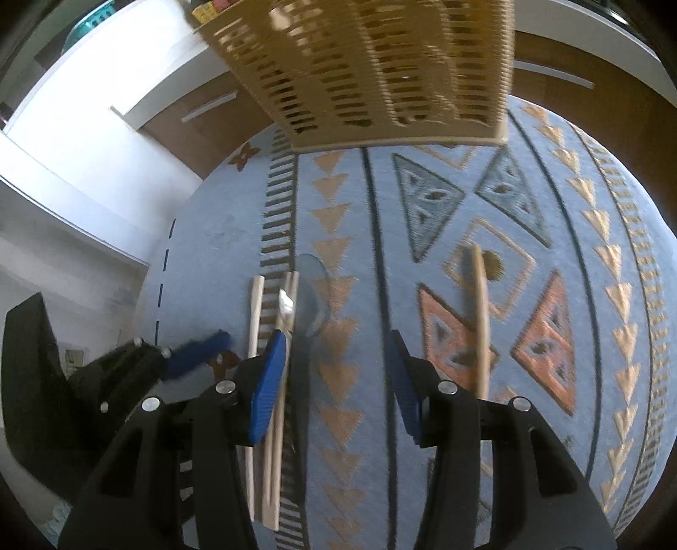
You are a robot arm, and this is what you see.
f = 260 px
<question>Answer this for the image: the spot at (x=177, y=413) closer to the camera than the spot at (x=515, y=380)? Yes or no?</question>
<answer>yes</answer>
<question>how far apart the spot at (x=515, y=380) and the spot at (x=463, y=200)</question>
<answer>I'd say 112 millimeters.</answer>
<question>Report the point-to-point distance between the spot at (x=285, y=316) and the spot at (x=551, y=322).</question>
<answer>They're about 164 millimeters apart.</answer>
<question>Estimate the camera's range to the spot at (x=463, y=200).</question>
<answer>147 millimeters.</answer>
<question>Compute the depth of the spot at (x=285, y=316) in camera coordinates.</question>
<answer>166 millimeters or so.</answer>
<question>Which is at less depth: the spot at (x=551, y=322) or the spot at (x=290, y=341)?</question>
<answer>The spot at (x=551, y=322).</answer>
